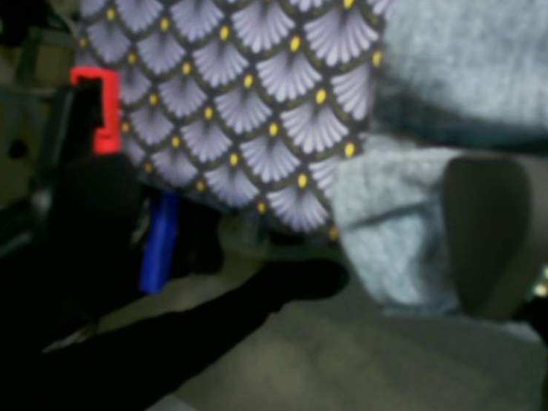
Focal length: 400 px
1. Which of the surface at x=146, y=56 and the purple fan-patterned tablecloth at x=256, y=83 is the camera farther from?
surface at x=146, y=56
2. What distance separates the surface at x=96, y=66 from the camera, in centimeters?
24.0
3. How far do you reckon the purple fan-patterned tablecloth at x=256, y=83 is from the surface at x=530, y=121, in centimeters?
11.9
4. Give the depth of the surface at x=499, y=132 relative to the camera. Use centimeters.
12.5
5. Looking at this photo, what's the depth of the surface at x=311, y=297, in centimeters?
102.7
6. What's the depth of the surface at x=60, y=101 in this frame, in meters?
0.220
